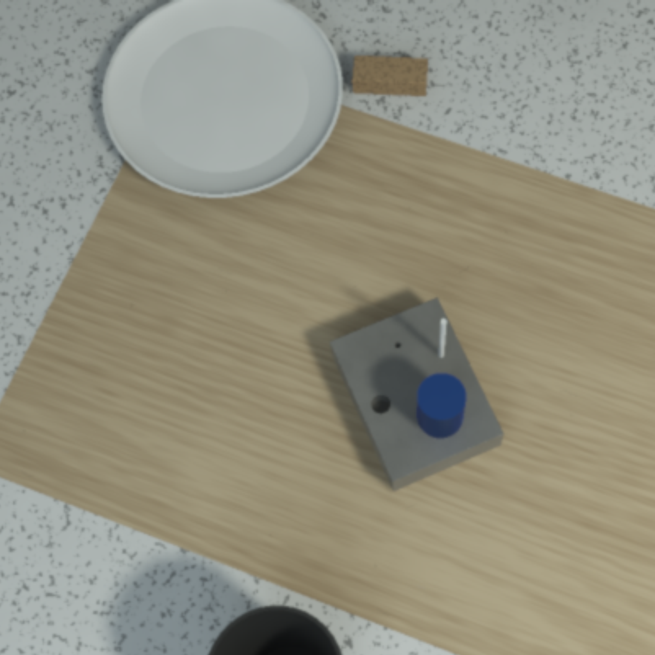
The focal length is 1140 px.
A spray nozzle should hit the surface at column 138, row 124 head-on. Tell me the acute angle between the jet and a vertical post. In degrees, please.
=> 14
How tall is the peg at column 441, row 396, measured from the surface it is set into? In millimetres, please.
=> 48
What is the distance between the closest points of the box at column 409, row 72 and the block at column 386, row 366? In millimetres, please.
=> 200
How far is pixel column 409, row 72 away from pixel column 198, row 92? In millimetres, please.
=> 181
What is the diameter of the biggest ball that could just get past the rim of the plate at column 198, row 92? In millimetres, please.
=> 197
